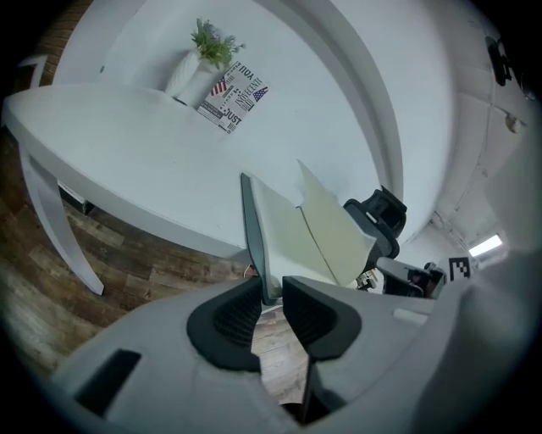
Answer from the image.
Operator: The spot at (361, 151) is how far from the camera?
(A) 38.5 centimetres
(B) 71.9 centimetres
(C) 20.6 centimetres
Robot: B
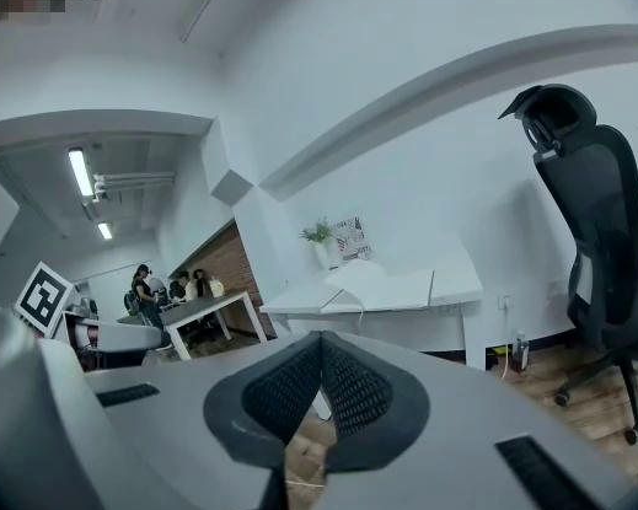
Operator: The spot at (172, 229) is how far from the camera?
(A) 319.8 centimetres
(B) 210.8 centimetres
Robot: A
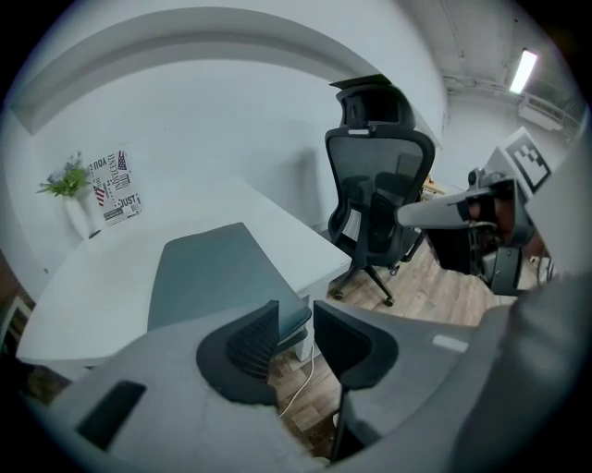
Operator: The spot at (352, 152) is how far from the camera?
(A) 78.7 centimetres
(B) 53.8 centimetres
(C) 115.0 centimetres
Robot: B
